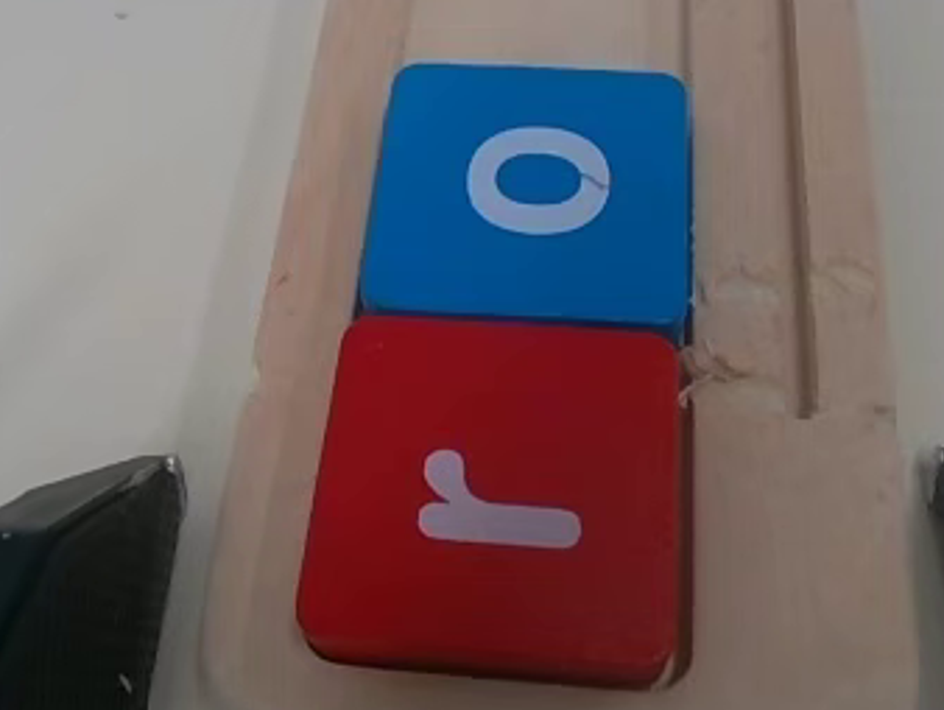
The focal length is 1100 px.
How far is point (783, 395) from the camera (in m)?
0.10
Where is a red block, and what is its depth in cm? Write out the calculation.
Pixel: (501, 482)
Endpoints: (320, 486), (676, 512)
Apparent span = √((676 - 320)² + (512 - 486)²) = 357 px
Real span ≈ 2.8 cm
Depth = focal length × real span / apparent span = 1100 × 2.8 / 357 = 8.6 cm
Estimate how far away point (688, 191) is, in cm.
10.3
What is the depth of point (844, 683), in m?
0.09
